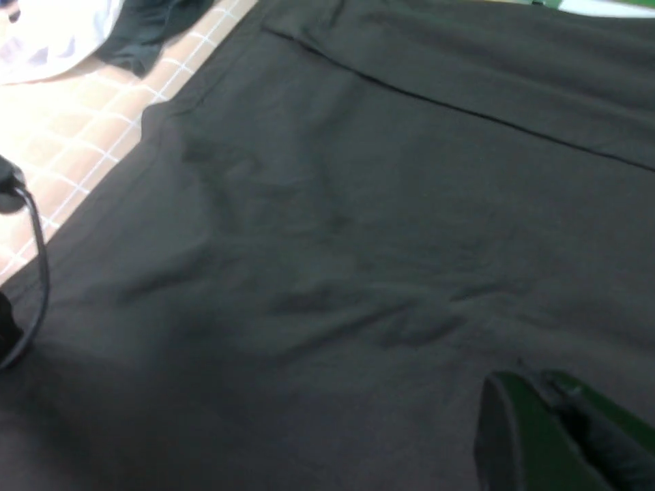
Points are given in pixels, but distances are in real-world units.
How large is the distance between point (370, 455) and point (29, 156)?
441 millimetres

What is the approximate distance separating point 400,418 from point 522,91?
28.7cm

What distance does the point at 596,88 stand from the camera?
0.50 m

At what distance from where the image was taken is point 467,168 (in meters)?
0.48

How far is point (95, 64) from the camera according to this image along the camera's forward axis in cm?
65.5

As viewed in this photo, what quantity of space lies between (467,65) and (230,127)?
0.696ft

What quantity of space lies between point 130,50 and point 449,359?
0.45 metres

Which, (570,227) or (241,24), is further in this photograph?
(241,24)

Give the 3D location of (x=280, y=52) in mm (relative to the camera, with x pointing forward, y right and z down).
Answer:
(594, -45, -185)

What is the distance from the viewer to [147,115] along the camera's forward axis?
1.903ft

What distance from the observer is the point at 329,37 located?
0.58m

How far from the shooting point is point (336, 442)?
37.8 cm

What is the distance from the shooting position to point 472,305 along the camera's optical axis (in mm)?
415

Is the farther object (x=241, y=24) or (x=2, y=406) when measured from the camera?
(x=241, y=24)

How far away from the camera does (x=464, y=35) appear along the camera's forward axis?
1.797ft

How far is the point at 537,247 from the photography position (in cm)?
43.1

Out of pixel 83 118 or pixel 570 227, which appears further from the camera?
pixel 83 118

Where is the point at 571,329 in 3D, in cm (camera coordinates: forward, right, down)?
(39.5, 15.2, 5.3)

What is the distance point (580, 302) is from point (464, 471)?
13.3 cm

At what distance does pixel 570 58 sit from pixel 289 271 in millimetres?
291

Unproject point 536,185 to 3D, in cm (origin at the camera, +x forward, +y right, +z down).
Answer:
(46.1, 15.2, -4.3)
